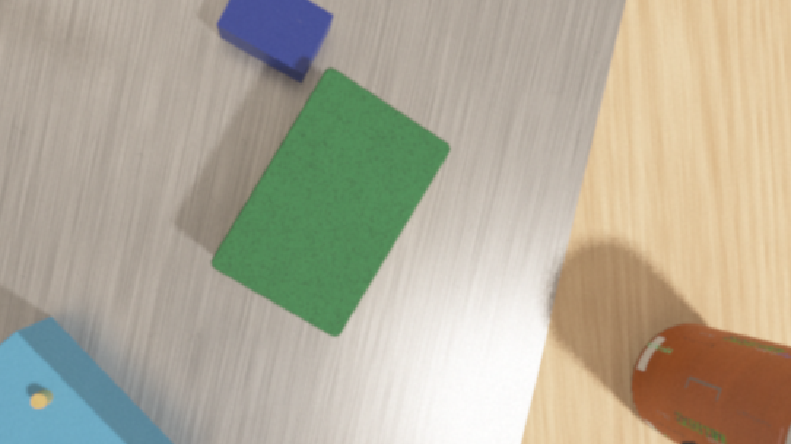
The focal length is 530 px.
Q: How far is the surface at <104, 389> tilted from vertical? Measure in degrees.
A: ~0 deg.
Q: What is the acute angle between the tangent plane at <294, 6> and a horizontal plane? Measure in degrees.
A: ~0 deg.
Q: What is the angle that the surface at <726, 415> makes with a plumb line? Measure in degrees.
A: ~0 deg.
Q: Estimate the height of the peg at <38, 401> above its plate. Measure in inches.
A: ~0.3 in.
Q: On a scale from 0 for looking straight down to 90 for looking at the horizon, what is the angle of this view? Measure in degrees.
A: ~12 deg.
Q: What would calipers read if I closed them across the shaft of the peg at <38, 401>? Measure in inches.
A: ~0.3 in.
